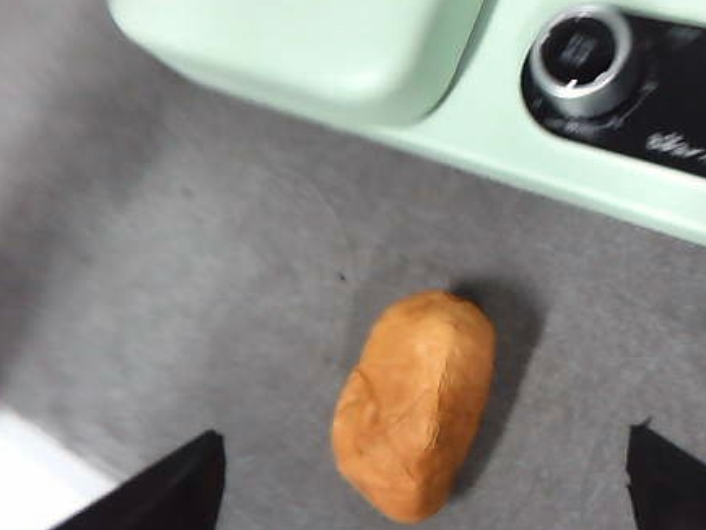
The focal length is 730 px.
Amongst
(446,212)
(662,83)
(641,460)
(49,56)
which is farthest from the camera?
(49,56)

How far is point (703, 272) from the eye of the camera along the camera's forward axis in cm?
27.7

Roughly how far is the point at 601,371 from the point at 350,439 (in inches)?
4.11

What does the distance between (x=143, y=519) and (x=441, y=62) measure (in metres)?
0.211

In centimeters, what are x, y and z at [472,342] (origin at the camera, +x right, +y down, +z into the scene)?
(4.5, 2.9, 27.5)

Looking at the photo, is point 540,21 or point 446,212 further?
point 446,212

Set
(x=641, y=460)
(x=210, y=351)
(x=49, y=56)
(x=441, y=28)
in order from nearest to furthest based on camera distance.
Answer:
1. (x=641, y=460)
2. (x=441, y=28)
3. (x=210, y=351)
4. (x=49, y=56)

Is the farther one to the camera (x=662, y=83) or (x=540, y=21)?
(x=540, y=21)

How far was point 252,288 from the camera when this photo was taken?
1.239 feet

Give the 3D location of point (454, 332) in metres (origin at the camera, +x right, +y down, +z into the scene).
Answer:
(0.038, 0.026, 0.273)

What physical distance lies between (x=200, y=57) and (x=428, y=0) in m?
0.104

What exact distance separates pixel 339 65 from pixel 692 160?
0.128 m

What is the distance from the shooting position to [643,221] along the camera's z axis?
0.811ft

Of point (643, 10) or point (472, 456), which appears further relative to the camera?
point (472, 456)

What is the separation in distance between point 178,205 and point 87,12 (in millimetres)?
155

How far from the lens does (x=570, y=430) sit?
29.0 cm

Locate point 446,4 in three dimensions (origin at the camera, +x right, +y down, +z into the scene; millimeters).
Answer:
(33, -93, 260)

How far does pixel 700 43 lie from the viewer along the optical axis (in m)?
0.237

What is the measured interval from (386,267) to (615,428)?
12.5 cm

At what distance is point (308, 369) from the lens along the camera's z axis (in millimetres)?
354

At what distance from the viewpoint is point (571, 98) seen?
0.781 ft

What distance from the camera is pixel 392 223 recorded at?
1.136ft

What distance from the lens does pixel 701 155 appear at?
232mm
